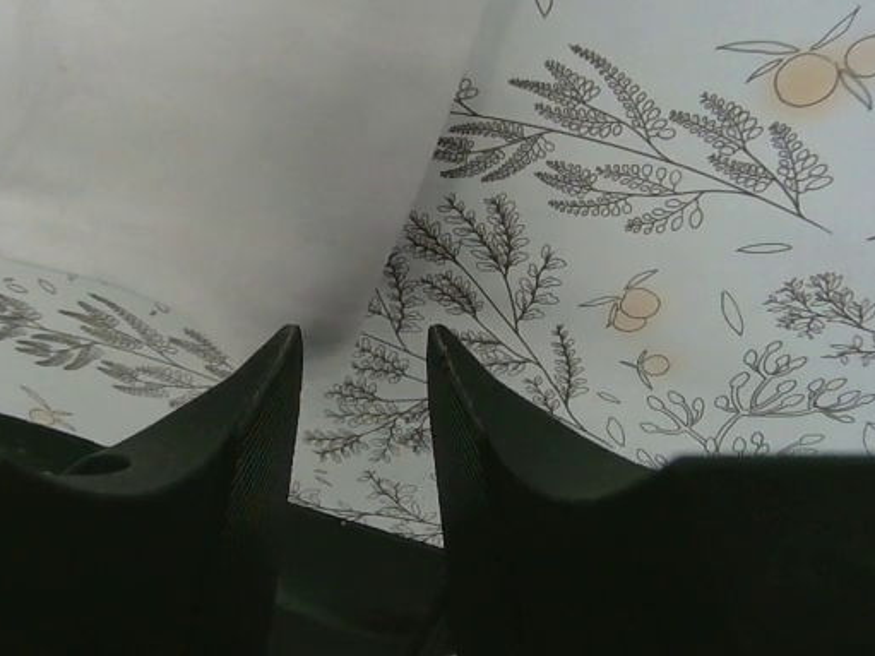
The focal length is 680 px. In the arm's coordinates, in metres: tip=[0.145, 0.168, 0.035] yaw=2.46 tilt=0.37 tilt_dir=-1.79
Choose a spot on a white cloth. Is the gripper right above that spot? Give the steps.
White cloth: pixel (221, 28)
Where the gripper would land: (380, 278)
Offset right in the image ≈ -0.035 m
Offset up in the image ≈ 0.061 m
Image right, in the arm's axes = (cos(yaw), sin(yaw)) = (cos(2.46), sin(2.46)) = (-0.777, 0.630)
Image up, in the arm's axes = (-sin(yaw), cos(yaw)) = (-0.630, -0.777)
Move = offset right × image right + offset up × image up = -0.035 × (-0.777, 0.630) + 0.061 × (-0.630, -0.777) = (-0.011, -0.069) m
Goal = tip + move = (0.145, 0.168) + (-0.011, -0.069) = (0.134, 0.099) m
Length of the move = √((-0.011)² + (-0.069)²) = 0.070 m
Lined up (within 0.02 m)? 0.070 ≥ 0.02, so no
